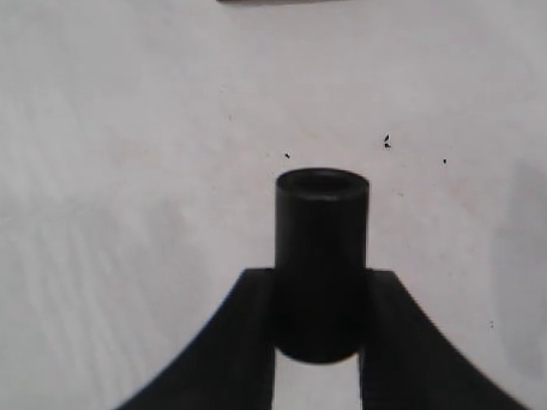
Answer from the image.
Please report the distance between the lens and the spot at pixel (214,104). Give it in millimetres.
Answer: 353 mm
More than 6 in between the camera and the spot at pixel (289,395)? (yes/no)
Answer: yes
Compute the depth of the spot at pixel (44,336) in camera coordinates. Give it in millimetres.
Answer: 266 mm
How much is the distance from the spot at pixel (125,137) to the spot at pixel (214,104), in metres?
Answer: 0.058 m
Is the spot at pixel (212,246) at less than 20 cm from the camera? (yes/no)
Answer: no
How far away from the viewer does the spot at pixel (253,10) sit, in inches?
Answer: 15.9 in
